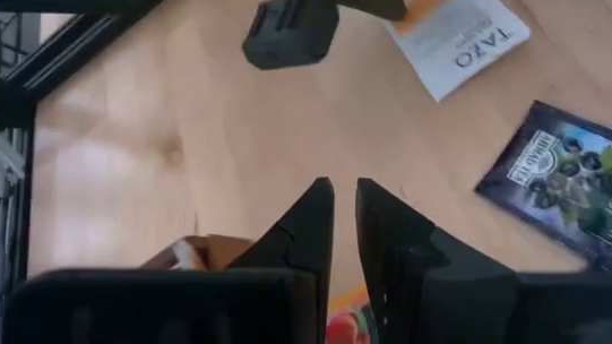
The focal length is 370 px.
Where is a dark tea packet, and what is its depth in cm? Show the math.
Position in the image: (577, 178)
Edge pixels: (567, 243), (611, 130)
Size in the image = √((611 - 567)² + (243 - 130)²) = 121 px
Physical size ≈ 6.4 cm
Depth = focal length · physical size / size in the image = 370 · 6.4 / 121 = 19.6 cm
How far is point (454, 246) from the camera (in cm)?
6.6
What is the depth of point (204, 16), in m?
0.387
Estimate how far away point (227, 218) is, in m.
0.289
